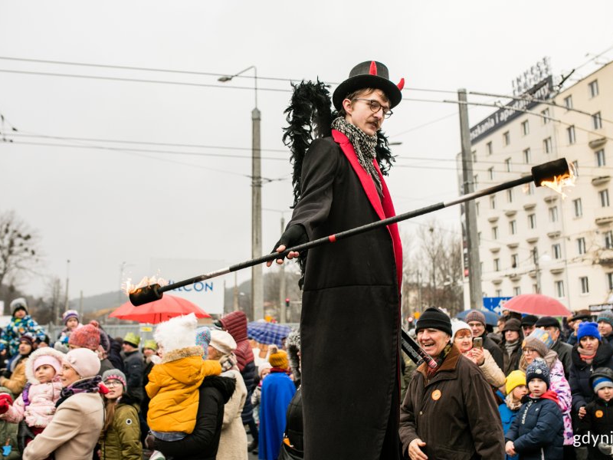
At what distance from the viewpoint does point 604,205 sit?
1645 inches

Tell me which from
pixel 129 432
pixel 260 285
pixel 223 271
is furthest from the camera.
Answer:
pixel 260 285

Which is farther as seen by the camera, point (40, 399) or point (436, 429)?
point (40, 399)

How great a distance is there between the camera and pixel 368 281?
2368 mm

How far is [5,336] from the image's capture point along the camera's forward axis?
31.6 feet

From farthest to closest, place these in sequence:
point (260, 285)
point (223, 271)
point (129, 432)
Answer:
1. point (260, 285)
2. point (129, 432)
3. point (223, 271)

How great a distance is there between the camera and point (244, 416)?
10063 mm

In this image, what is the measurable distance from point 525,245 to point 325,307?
2058 inches

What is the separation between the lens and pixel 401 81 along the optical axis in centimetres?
275

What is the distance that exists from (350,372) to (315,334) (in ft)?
0.71

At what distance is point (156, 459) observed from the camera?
13.5ft

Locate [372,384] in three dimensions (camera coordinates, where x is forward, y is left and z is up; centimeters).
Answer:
(227, -26, -61)

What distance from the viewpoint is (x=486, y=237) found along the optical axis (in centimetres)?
5603

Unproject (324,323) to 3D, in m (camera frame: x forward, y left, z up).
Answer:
(2.34, -0.07, -0.38)

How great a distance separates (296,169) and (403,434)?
2.23 metres

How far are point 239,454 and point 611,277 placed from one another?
42.2 m

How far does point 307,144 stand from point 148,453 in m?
7.80

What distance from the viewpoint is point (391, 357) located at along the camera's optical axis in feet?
7.62

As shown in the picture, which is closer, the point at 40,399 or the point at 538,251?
the point at 40,399

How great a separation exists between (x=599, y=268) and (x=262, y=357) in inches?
1451

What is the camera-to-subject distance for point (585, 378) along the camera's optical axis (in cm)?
699

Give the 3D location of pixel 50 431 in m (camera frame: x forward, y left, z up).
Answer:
(4.48, 1.98, -1.56)

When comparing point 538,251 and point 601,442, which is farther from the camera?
point 538,251
